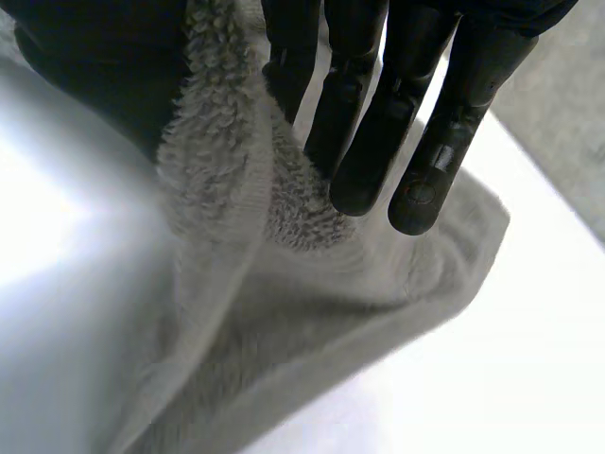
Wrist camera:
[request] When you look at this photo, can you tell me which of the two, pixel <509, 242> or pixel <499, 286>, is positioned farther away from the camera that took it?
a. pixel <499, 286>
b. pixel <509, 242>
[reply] b
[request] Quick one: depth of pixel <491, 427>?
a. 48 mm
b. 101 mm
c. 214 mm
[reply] c
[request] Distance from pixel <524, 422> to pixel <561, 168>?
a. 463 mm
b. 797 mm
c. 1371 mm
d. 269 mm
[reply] a
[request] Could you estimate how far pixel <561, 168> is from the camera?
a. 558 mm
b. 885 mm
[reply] a
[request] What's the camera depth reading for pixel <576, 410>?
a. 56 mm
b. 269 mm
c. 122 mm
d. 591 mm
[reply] b
